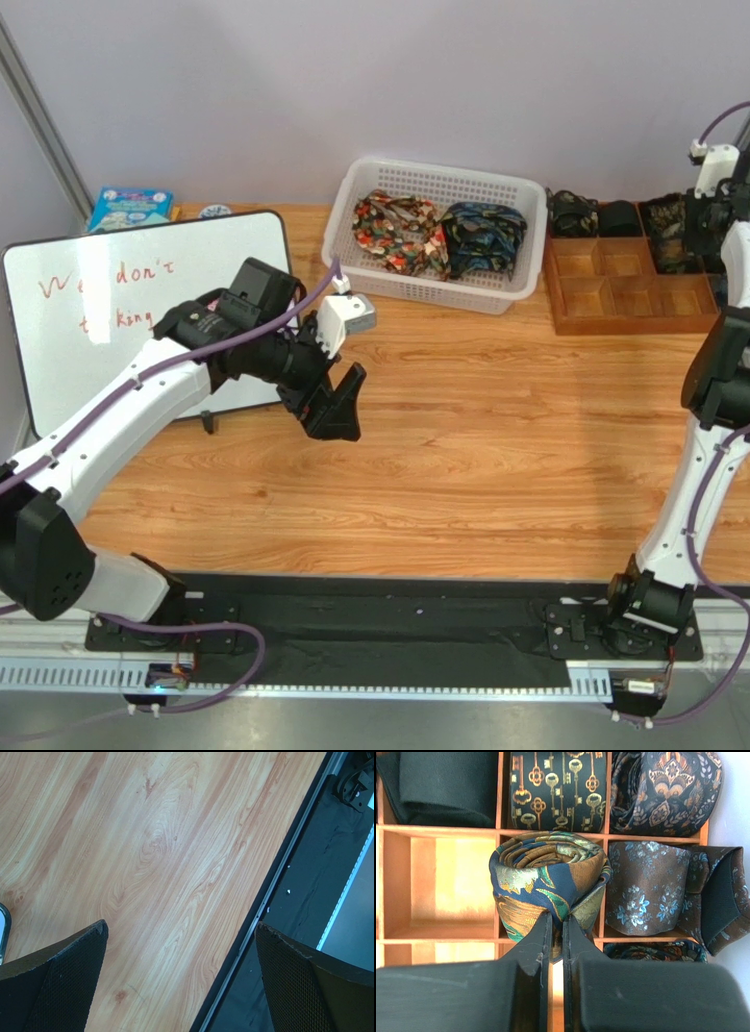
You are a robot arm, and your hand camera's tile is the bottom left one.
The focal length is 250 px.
The 3D distance between the spot at x=329, y=812 and the table at x=163, y=839 comes to 0.270m.
The distance between the lens and the table at x=163, y=839 is 0.318m.
The real-world distance between the spot at x=8, y=894 and the spot at x=91, y=912 is approximately 0.088m.
A string stretched from the spot at x=104, y=973 to the spot at x=125, y=951 would measure 0.037m.
The range from the camera to the spot at x=58, y=984 is 0.088m.
Looking through the camera, the spot at x=125, y=951 is about 0.319m away.
From the look of it, the spot at x=104, y=973 is 0.313m from the camera.
The depth at the spot at x=28, y=819 is 0.266m.
